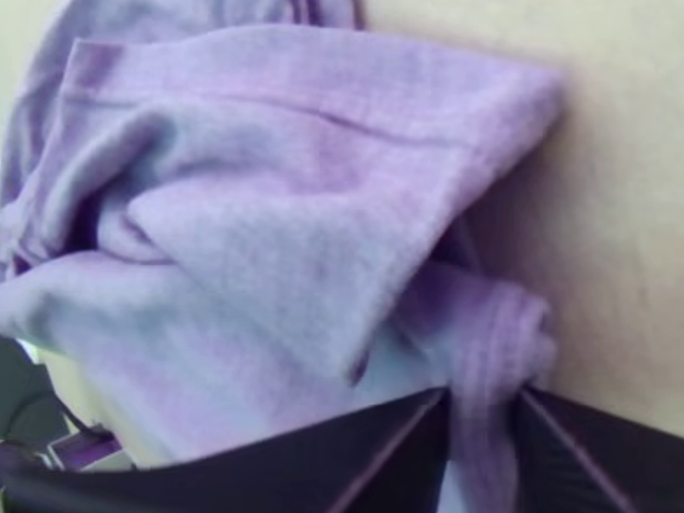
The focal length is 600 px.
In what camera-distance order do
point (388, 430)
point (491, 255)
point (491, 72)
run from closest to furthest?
point (388, 430) < point (491, 72) < point (491, 255)

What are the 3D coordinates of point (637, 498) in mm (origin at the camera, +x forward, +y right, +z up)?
(44, 25, -21)

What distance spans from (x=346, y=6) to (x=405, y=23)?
1.7cm

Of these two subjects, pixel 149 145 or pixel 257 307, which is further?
pixel 149 145

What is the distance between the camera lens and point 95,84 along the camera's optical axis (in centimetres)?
18.3

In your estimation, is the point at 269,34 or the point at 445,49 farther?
the point at 269,34

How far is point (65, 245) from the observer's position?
209 mm

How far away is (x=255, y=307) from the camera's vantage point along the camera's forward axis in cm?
12.3

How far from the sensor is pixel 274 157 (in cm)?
12.5

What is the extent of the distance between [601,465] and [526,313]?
0.05 meters

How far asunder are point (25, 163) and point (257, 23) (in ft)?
0.60

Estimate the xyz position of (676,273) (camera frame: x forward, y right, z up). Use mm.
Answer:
(92, 57, -3)

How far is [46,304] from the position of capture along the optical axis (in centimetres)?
21.5

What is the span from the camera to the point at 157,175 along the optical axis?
6.29 inches

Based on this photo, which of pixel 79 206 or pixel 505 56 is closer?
pixel 505 56

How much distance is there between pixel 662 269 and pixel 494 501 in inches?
2.15

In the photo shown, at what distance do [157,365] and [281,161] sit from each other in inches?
3.67

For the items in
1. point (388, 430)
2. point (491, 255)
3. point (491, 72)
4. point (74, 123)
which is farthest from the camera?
point (74, 123)

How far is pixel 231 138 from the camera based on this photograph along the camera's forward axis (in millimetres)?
132

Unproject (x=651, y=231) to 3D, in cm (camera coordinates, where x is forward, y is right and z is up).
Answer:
(9.4, 5.3, 0.4)

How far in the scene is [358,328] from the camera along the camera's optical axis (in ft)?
0.36

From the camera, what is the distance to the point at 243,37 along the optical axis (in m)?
0.13

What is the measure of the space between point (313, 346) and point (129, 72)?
0.11 meters
